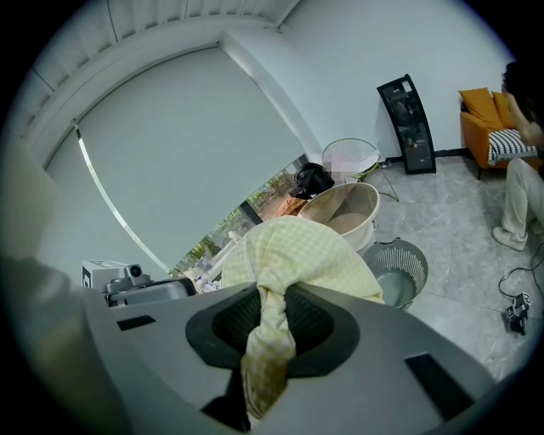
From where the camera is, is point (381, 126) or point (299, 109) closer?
point (299, 109)

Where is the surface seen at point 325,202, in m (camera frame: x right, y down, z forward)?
(0.477, -0.148, 1.167)

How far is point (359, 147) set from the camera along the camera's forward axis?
109.9 centimetres

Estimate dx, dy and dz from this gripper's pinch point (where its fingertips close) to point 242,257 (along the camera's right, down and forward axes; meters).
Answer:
(-0.023, -0.016, 0.007)

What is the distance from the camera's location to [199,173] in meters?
0.896

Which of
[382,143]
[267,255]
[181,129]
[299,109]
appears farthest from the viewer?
[382,143]

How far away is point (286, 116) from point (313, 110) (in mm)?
308

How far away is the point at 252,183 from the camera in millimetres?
1101

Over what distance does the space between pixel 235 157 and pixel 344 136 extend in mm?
1396

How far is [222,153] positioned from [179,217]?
61.7cm

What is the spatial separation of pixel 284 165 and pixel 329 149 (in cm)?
52.3

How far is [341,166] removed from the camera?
108.2 cm

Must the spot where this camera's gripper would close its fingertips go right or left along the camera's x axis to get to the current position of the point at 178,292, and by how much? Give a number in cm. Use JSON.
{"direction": "left", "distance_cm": 9.1}

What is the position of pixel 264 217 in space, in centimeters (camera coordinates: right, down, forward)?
(-11.1, -1.2, 140.2)

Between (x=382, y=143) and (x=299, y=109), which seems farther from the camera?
(x=382, y=143)

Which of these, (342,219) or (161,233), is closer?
(161,233)

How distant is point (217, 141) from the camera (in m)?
0.931

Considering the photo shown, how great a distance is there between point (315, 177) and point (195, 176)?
41.29 inches

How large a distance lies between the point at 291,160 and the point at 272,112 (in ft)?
1.854

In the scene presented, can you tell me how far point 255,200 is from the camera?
1.404 metres

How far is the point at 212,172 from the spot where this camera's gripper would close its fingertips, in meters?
1.059

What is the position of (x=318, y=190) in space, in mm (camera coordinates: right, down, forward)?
(430, -272, 1218)

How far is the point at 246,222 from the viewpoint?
55.02 inches

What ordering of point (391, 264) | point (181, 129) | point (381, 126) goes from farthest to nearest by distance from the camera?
point (381, 126) > point (181, 129) > point (391, 264)

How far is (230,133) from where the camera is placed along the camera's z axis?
0.975 meters

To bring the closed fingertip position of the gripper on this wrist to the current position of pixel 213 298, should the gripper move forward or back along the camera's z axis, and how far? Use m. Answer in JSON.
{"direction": "back", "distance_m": 0.036}

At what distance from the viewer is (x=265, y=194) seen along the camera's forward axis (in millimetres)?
1475
